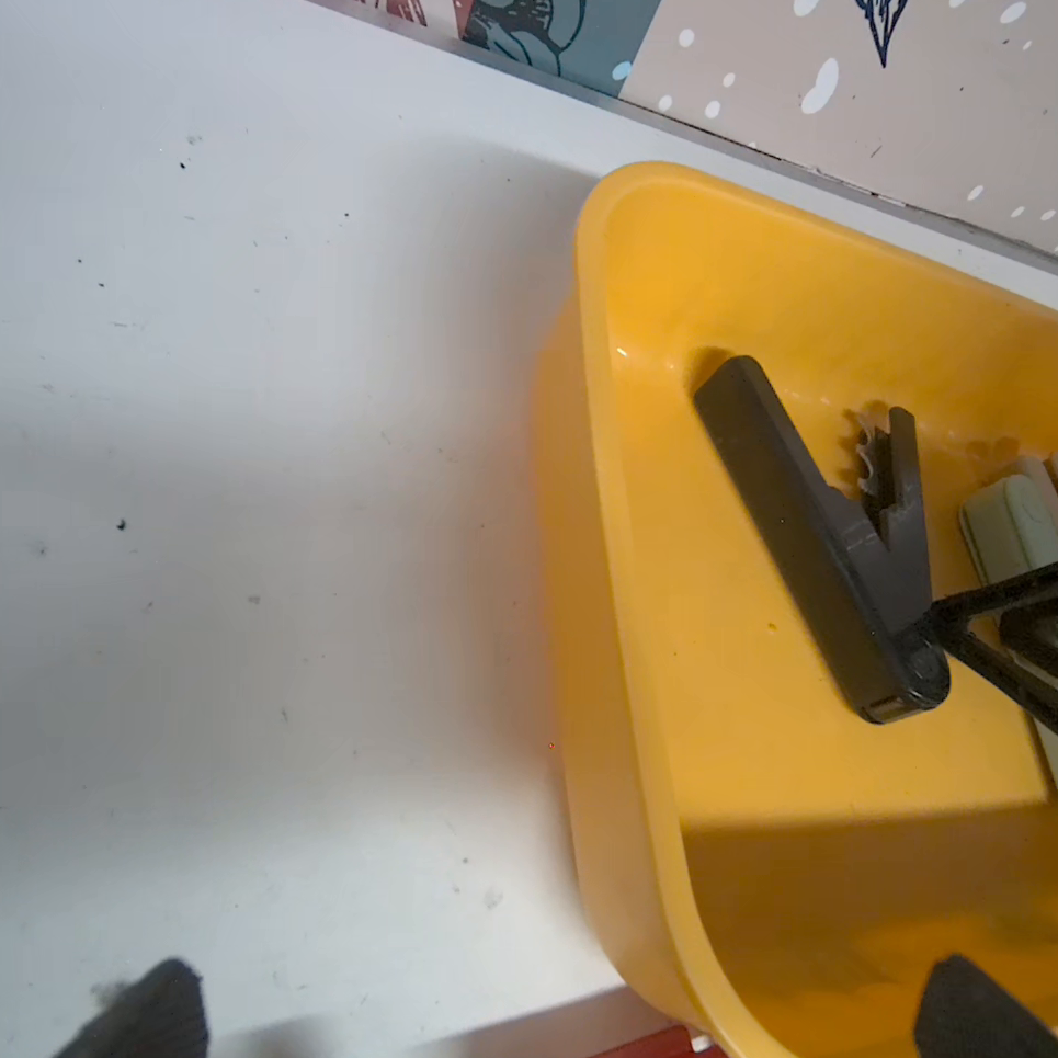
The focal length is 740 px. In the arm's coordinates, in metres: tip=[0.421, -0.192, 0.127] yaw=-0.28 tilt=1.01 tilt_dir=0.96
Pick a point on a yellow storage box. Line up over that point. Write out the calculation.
Yellow storage box: pixel (808, 850)
Where the gripper would land: (357, 976)
Offset right in the image ≈ 0.147 m
Offset up in the image ≈ 0.034 m
Image right, in the arm's axes = (cos(yaw), sin(yaw)) = (cos(-0.28), sin(-0.28)) = (0.961, -0.276)
Image up, in the arm's axes = (-sin(yaw), cos(yaw)) = (0.276, 0.961)
Move = offset right × image right + offset up × image up = 0.147 × (0.961, -0.276) + 0.034 × (0.276, 0.961) = (0.151, -0.008) m
New position = tip + move = (0.421, -0.192) + (0.151, -0.008) = (0.572, -0.200) m
Distance to move = √(0.151² + (-0.008)²) = 0.151 m
Lined up before moving (within 0.02 m)? 0.151 ≥ 0.02, so no
